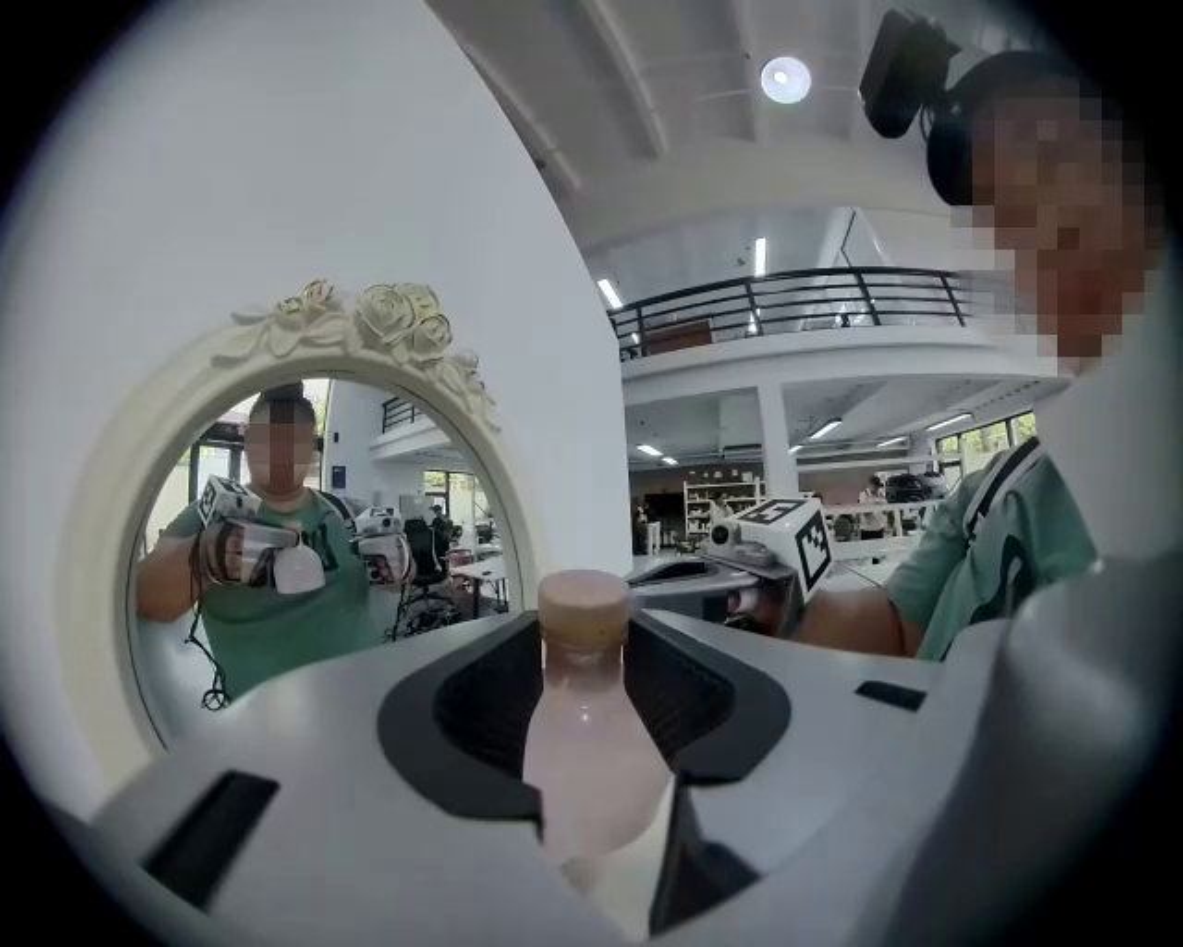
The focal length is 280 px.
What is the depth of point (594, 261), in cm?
379.5
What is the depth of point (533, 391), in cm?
44.4
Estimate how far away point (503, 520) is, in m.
0.401
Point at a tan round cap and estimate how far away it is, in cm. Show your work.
Position in the image: (581, 603)
Opposite edges: (538, 610), (629, 610)
Span in the image = 629 - 538 = 91 px
Real span ≈ 3.5 cm
Distance from the camera = focal length * real span / span in the image = 280 * 3.5 / 91 = 10.8 cm
